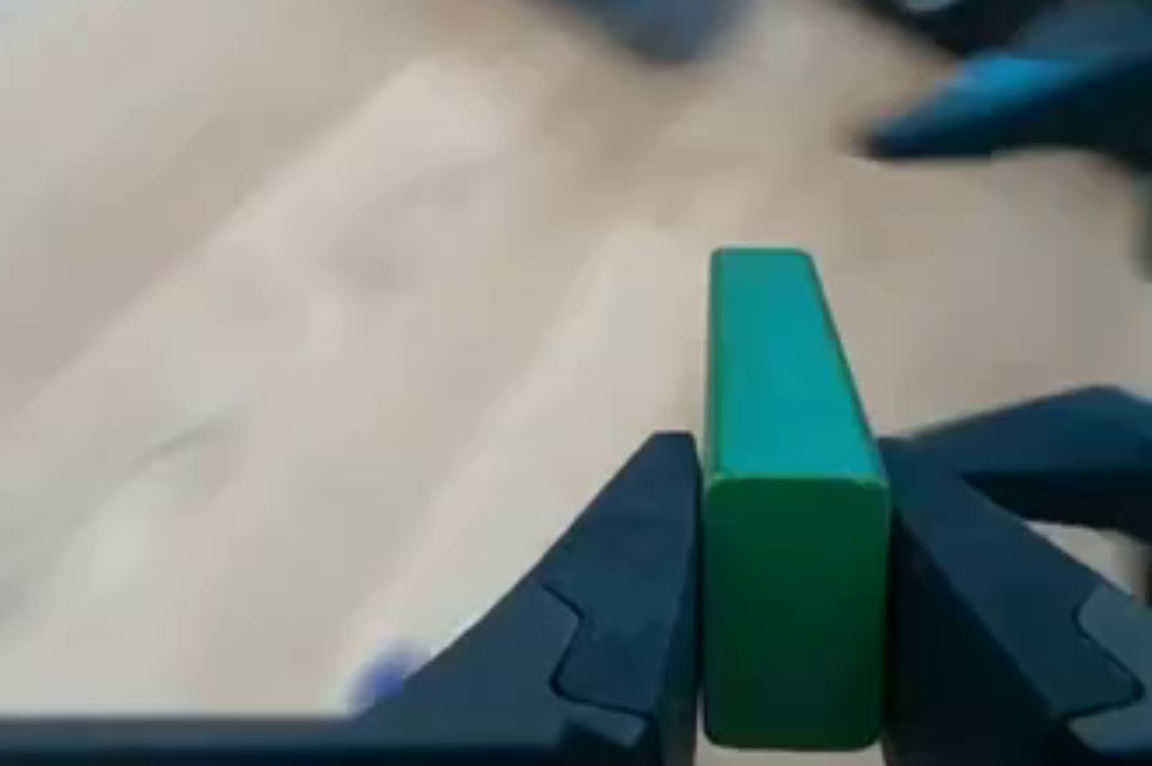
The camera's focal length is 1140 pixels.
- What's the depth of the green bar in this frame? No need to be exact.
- 8 cm.
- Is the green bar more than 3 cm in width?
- No.
